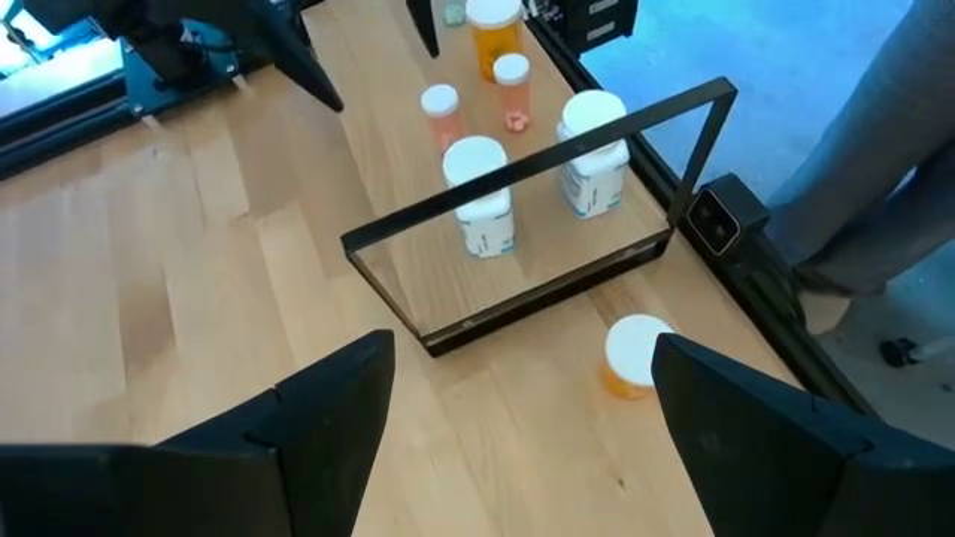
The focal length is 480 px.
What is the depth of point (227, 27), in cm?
18.7
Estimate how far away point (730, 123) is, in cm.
139.8
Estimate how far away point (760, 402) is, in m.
0.072
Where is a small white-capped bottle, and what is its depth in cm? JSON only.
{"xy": [475, 155], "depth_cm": 29.6}
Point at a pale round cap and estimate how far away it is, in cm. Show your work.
Location: (634, 330)
Edges: (623, 379), (646, 314)
Apparent span = √((646 − 623)² + (379 − 314)²) = 69 px
Actual span ≈ 4.3 cm
Distance from the camera = focal length × actual span / apparent span = 480 × 4.3 / 69 = 29.9 cm
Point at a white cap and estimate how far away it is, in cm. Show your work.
Location: (439, 97)
Edges: (421, 99), (458, 99)
Apparent span = 458 − 421 = 37 px
Actual span ≈ 2.7 cm
Distance from the camera = focal length × actual span / apparent span = 480 × 2.7 / 37 = 35.0 cm
